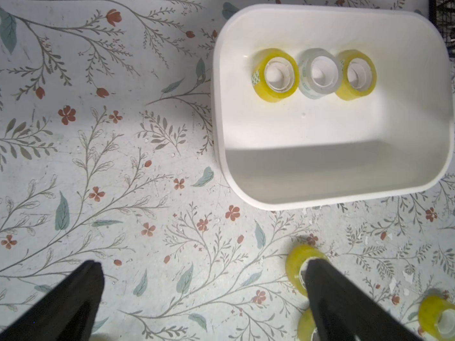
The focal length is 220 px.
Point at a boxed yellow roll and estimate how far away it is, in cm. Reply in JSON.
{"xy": [276, 78], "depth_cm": 25.1}
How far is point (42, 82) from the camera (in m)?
0.212
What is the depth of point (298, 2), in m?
0.262
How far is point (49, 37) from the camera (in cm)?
21.3
